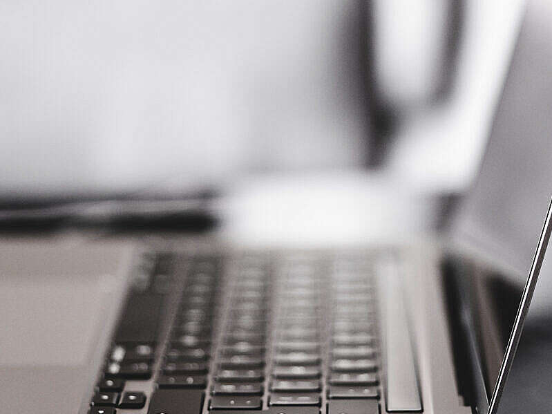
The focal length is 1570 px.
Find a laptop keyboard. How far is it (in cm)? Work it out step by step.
Pixel: (249, 343)
Edges: (111, 347), (379, 337)
Apparent size = sqrt((379 - 111)**2 + (347 - 337)**2) = 268 px
True size ~ 8.7 cm
Distance from the camera = focal length * true size / apparent size = 1570 * 8.7 / 268 = 51.0 cm
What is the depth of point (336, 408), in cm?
46.8
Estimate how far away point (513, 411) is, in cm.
50.5
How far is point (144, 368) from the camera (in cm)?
48.6
